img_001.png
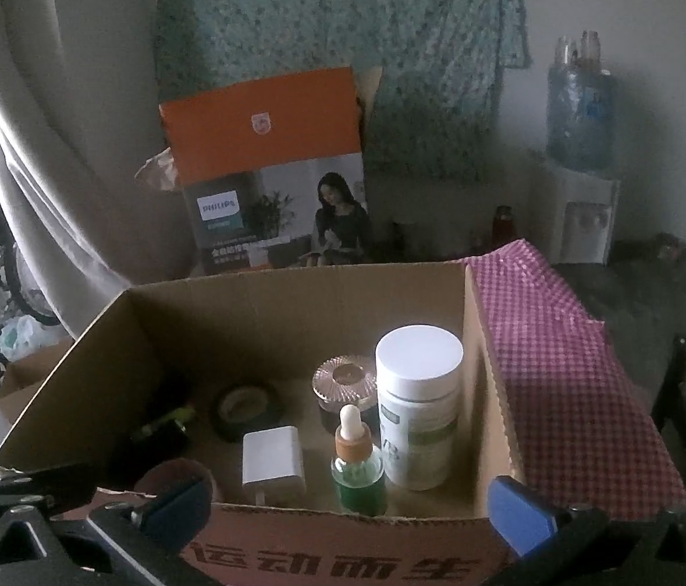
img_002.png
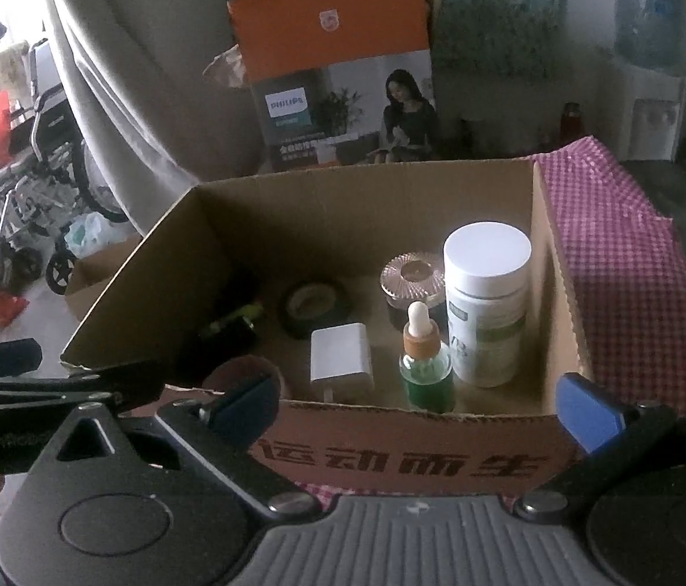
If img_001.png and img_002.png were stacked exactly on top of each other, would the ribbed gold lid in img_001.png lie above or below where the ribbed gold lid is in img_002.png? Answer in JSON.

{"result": "below"}

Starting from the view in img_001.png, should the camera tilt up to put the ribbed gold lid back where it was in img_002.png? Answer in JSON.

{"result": "no"}

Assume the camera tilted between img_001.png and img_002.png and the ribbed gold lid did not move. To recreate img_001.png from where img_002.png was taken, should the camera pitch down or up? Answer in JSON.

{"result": "up"}

